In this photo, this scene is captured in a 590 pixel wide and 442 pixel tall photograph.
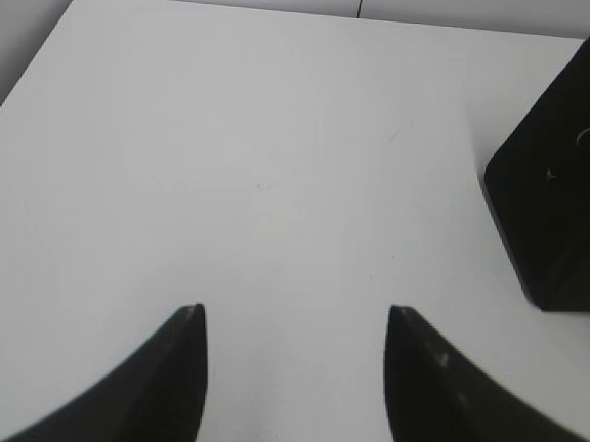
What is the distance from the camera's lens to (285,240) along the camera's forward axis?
0.360 meters

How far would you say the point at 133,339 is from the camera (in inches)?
11.85

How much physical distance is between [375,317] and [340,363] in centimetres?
4.1

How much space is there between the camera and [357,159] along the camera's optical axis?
0.426m

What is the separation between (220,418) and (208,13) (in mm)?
445

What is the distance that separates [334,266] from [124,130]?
21.2cm

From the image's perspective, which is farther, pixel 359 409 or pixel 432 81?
pixel 432 81

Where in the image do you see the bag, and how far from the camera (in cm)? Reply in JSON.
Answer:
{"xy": [563, 194], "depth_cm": 32.4}

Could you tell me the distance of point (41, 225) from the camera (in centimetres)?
34.6

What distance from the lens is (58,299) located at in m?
0.311

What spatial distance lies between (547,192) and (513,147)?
5.5cm

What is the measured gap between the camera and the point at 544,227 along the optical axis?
34.0 centimetres

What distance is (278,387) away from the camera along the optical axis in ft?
0.959

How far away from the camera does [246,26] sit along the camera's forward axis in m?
0.549

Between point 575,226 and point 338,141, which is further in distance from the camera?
point 338,141

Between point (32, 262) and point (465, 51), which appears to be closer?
point (32, 262)

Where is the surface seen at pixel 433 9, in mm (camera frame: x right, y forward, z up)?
(162, 590, 247)

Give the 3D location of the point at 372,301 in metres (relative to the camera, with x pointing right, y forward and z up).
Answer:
(0.051, 0.336, -0.053)
